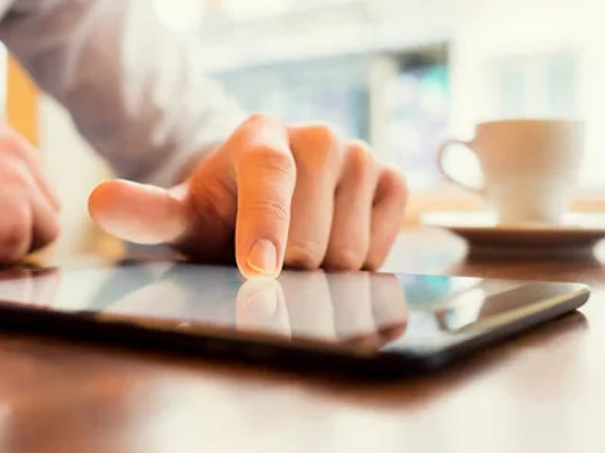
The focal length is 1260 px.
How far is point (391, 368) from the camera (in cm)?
40.4
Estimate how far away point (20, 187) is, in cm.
69.5
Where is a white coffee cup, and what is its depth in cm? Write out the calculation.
Position in the image: (524, 167)
Opposite edges: (438, 164), (579, 169)
Apparent size = √((579 - 438)² + (169 - 164)²) = 141 px
True size ≈ 9.0 cm
Distance = focal length · true size / apparent size = 1260 · 9.0 / 141 = 80.4 cm
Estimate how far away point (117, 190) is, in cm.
59.8
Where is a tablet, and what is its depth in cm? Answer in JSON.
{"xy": [253, 312], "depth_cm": 45.8}
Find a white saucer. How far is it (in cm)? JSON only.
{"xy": [535, 233], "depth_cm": 73.2}
